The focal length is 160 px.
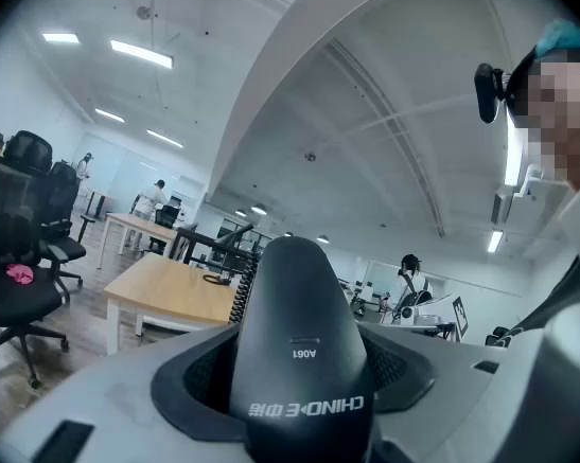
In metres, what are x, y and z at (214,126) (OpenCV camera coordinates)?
(-2.037, -2.895, 3.775)

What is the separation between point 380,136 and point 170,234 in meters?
3.597

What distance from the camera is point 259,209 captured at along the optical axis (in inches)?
204.13

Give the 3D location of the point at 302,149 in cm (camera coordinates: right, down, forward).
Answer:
(27.1, -178.7, 331.6)

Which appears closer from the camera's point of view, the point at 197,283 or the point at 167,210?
the point at 197,283

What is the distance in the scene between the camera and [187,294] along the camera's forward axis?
2.317ft

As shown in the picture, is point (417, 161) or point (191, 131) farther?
point (191, 131)

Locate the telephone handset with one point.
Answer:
[296,369]

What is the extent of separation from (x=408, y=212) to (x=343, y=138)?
8.941 ft

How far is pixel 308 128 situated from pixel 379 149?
1.348 meters

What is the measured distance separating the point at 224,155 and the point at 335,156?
216.1cm

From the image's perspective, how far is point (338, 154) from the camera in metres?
3.042

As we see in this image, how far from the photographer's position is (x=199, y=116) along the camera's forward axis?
342.8cm

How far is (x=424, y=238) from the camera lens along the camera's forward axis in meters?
4.129

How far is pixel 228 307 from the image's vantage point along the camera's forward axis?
75.9 cm

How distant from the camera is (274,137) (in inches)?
127.19

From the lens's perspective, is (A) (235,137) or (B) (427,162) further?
(B) (427,162)

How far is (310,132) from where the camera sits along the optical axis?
9.311 ft
